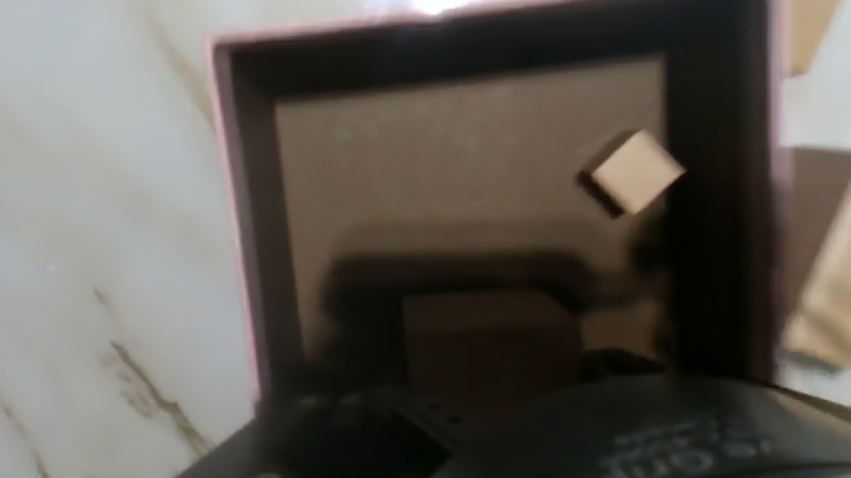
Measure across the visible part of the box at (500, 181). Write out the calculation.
True span ≈ 14.6 cm
Endpoints: (232, 194), (786, 169)
Apparent span = √((786 - 232)² + (194 - 169)²) = 555 px
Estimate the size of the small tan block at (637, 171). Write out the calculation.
True span ≈ 2.3 cm
Endpoints: (611, 198), (662, 147)
Apparent span = √((662 - 611)² + (198 - 147)²) = 72 px
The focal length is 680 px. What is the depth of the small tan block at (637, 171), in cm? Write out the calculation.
Distance = focal length · true span / apparent span = 680 · 2.3 / 72 = 21.7 cm
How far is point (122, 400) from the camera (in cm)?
27.0
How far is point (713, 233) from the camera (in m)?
0.215
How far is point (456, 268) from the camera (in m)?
0.256
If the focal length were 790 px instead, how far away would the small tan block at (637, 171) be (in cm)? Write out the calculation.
Distance = focal length · true span / apparent span = 790 · 2.3 / 72 = 25.2 cm
